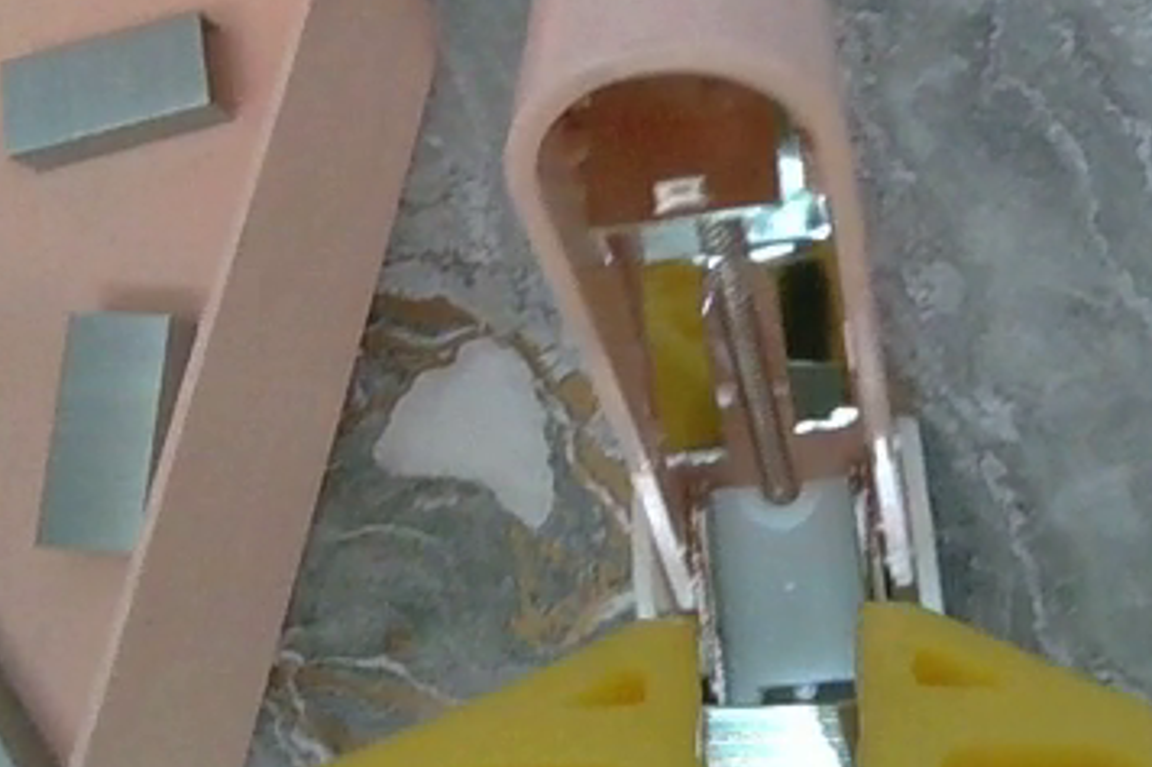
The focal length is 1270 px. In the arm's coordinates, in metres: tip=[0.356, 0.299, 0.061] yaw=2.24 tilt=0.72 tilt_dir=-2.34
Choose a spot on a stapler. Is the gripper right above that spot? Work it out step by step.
Stapler: pixel (694, 296)
Going straight down, the gripper lands at: (806, 658)
Error right in the image ≈ -0.006 m
Error up in the image ≈ 0.028 m
Image right, in the arm's axes = (cos(yaw), sin(yaw)) = (cos(2.24), sin(2.24)) = (-0.620, 0.784)
Image up, in the arm's axes = (-sin(yaw), cos(yaw)) = (-0.784, -0.620)
Move = error right × image right + error up × image up = -0.006 × (-0.620, 0.784) + 0.028 × (-0.784, -0.620) = (-0.018, -0.022) m
Target = tip + move = (0.356, 0.299) + (-0.018, -0.022) = (0.338, 0.277) m
Length of the move = √((-0.018)² + (-0.022)²) = 0.028 m
Lined up (within 0.02 m)? 0.028 ≥ 0.02, so no
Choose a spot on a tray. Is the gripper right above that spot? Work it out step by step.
Tray: pixel (321, 134)
Going straight down, the gripper lands at: (806, 658)
Error right in the image ≈ -0.042 m
Error up in the image ≈ 0.047 m
Image right, in the arm's axes = (cos(yaw), sin(yaw)) = (cos(2.24), sin(2.24)) = (-0.620, 0.784)
Image up, in the arm's axes = (-sin(yaw), cos(yaw)) = (-0.784, -0.620)
Move = error right × image right + error up × image up = -0.042 × (-0.620, 0.784) + 0.047 × (-0.784, -0.620) = (-0.011, -0.062) m
Target = tip + move = (0.356, 0.299) + (-0.011, -0.062) = (0.345, 0.237) m
Length of the move = √((-0.011)² + (-0.062)²) = 0.063 m
Lined up (within 0.02 m)? 0.063 ≥ 0.02, so no
